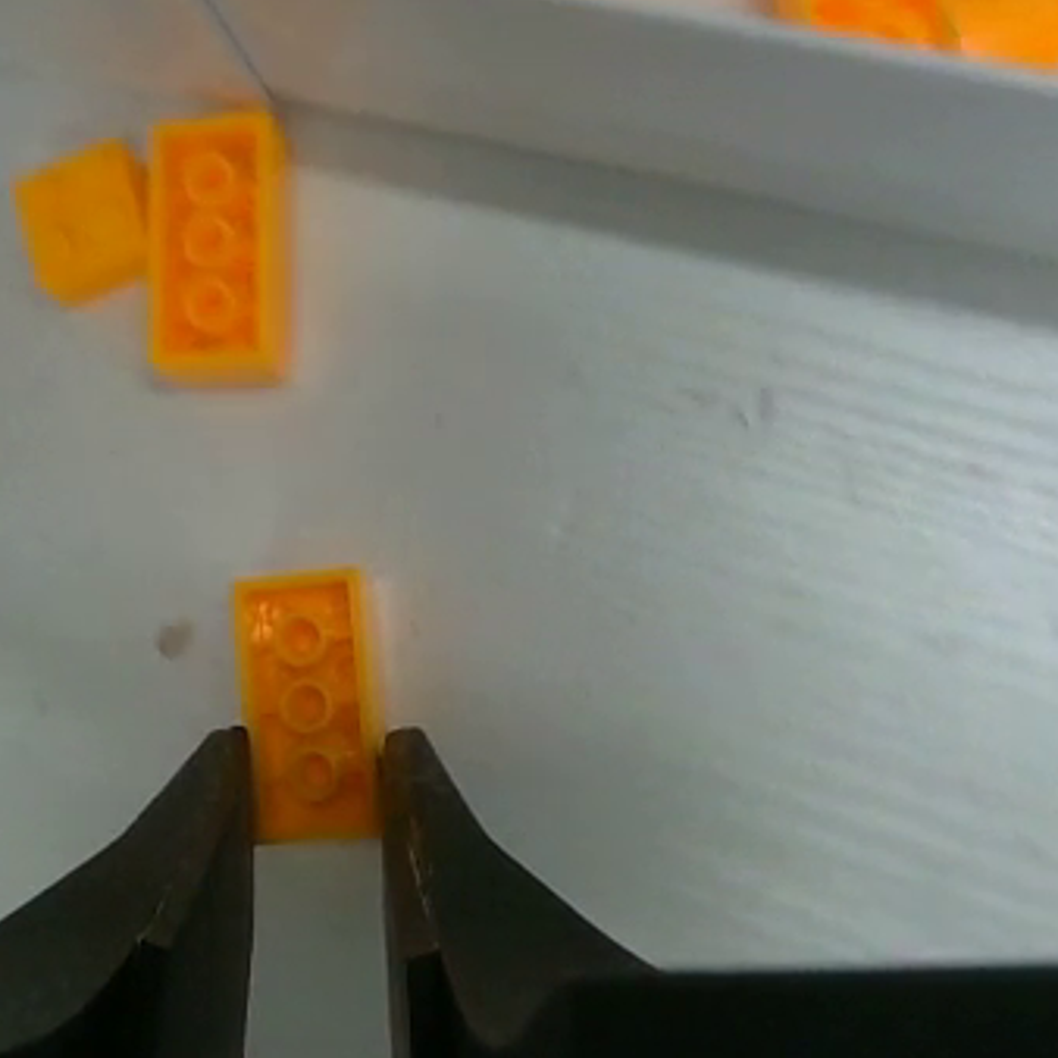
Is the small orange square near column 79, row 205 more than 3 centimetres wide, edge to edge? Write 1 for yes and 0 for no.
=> 0
